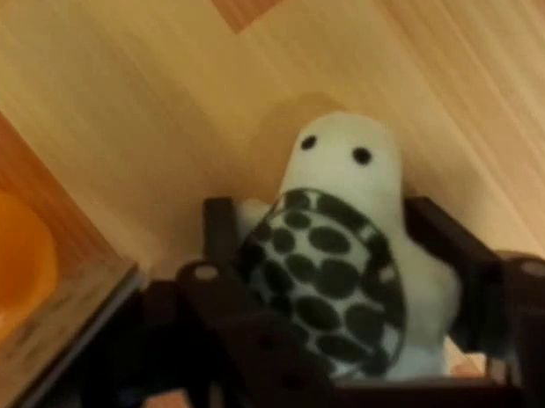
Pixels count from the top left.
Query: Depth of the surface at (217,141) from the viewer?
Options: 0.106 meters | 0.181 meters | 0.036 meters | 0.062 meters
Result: 0.181 meters
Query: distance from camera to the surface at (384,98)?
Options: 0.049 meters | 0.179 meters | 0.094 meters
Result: 0.179 meters
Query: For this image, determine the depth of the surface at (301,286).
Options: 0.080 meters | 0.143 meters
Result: 0.143 meters
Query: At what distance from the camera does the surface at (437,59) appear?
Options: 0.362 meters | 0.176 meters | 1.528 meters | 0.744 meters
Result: 0.176 meters
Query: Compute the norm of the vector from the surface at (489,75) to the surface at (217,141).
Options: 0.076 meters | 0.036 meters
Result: 0.076 meters
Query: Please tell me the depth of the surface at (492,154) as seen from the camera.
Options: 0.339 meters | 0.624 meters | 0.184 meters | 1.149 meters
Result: 0.184 meters
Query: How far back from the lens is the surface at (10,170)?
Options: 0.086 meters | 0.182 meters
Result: 0.182 meters
